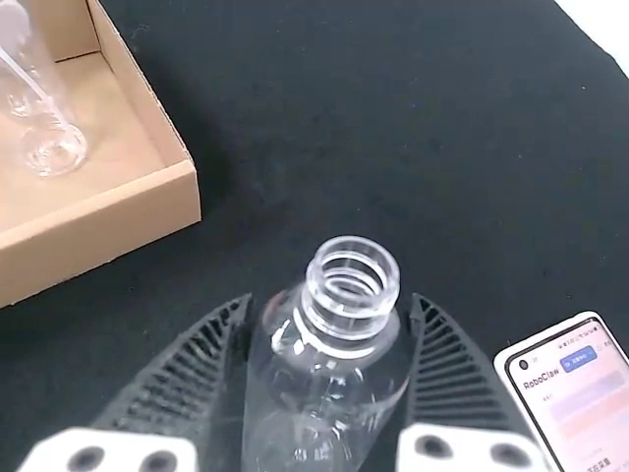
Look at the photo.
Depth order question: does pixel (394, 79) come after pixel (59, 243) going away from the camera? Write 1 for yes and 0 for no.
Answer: 1
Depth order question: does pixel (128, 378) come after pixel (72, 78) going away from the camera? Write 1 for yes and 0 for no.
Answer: 0
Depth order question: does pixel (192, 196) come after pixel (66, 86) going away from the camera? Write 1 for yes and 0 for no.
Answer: 0
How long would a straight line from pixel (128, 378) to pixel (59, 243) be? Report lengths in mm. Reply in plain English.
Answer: Measured in 3D, the distance from pixel (128, 378) to pixel (59, 243) is 69 millimetres.
